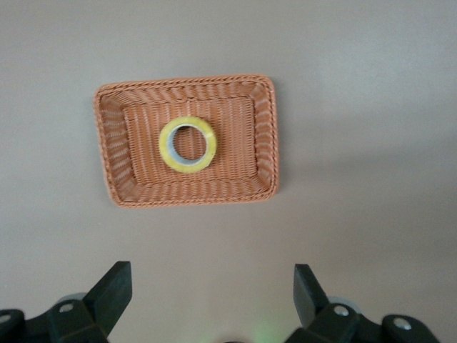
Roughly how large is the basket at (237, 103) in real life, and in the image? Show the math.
Physical span ≈ 34.5 cm
Edge pixels: (100, 147), (277, 136)
Span in the image = √((277 - 100)² + (147 - 136)²) = 177 px
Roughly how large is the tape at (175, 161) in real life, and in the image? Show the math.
Physical span ≈ 11.3 cm
Edge pixels: (159, 144), (216, 144)
Span in the image = 216 - 159 = 57 px
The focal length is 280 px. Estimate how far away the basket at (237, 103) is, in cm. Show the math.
Depth = focal length · physical span / span in the image = 280 · 34.5 / 177 = 54.6 cm
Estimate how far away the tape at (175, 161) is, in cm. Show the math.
Depth = focal length · physical span / span in the image = 280 · 11.3 / 57 = 55.5 cm
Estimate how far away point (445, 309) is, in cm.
67.7
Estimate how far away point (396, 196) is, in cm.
61.9
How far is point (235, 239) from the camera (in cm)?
64.2
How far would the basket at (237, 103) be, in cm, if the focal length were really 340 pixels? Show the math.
Depth = focal length · physical span / span in the image = 340 · 34.5 / 177 = 66.3 cm
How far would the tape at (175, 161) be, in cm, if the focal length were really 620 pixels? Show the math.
Depth = focal length · physical span / span in the image = 620 · 11.3 / 57 = 122.9 cm
